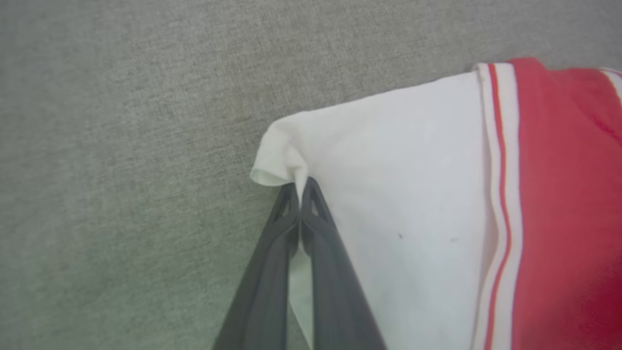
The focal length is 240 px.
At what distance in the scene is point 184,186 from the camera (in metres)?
0.10

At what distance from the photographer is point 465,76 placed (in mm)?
122

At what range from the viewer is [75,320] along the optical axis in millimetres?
95

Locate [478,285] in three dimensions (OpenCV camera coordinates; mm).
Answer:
(79, 56, 107)

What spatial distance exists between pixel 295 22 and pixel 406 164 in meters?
0.09

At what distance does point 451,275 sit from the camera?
0.352ft

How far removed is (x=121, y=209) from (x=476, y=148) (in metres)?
0.17

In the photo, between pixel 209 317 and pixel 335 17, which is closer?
pixel 209 317

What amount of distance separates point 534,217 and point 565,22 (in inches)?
5.10

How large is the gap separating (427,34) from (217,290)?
16.4cm

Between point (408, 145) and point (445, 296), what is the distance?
7.1cm

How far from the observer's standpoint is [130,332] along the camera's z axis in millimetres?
97

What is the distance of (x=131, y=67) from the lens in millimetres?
110

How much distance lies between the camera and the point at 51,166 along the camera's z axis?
0.10 metres

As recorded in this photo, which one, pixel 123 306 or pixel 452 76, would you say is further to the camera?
pixel 452 76

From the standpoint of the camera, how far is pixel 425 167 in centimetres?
11.5

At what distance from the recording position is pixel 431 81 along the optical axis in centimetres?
12.1

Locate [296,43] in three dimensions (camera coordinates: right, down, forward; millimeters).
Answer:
(-6, -61, 118)

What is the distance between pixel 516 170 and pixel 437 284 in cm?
7.0

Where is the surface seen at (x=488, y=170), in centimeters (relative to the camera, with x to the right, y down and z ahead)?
(9.1, 0.2, 11.8)
